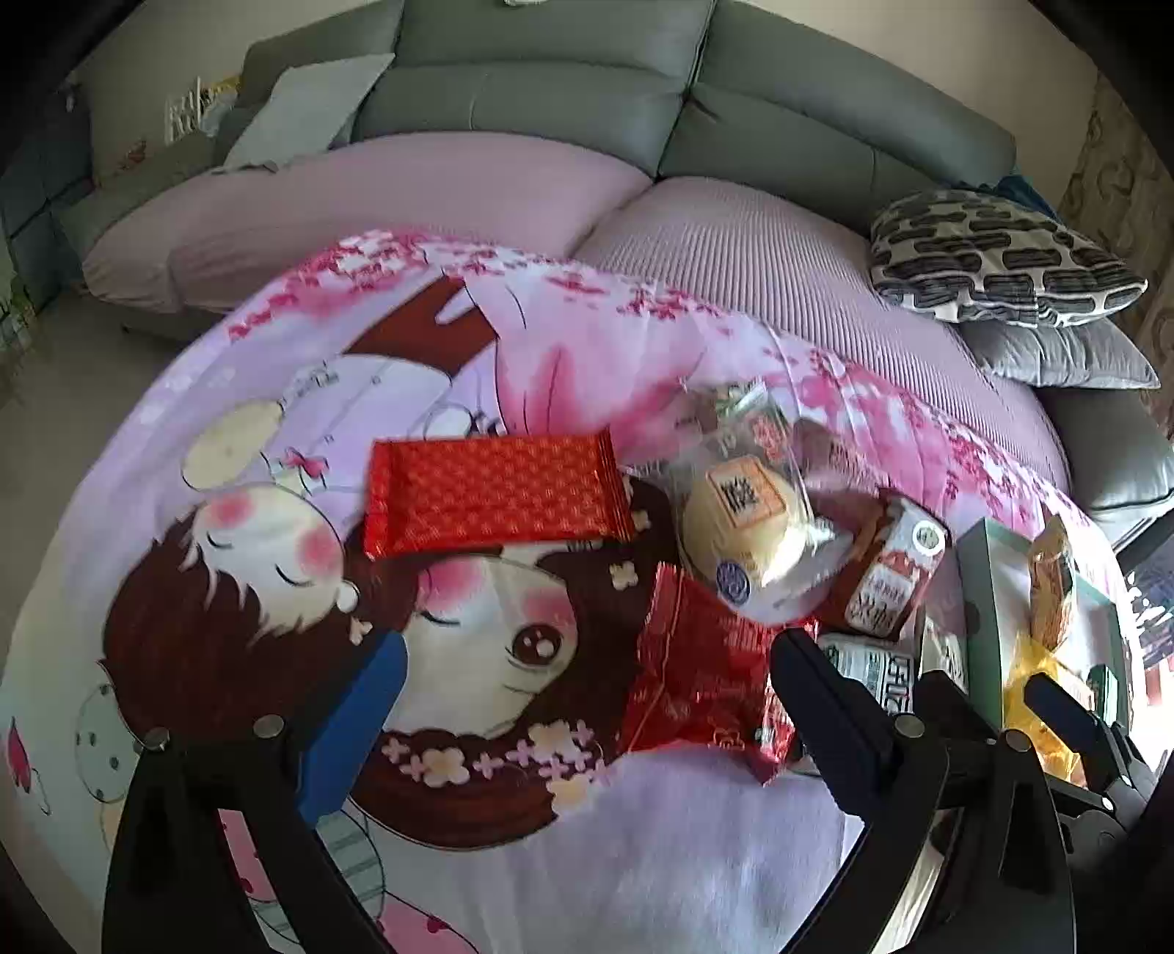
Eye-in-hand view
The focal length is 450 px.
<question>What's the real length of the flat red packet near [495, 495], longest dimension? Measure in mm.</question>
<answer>120 millimetres</answer>
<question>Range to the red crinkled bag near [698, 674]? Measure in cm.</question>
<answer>14.1 centimetres</answer>
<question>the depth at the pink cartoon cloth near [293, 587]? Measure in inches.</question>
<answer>6.6 inches</answer>
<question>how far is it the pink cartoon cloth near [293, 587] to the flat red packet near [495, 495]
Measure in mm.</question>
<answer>103 millimetres</answer>
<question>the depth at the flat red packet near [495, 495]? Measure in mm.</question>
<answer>199 millimetres</answer>
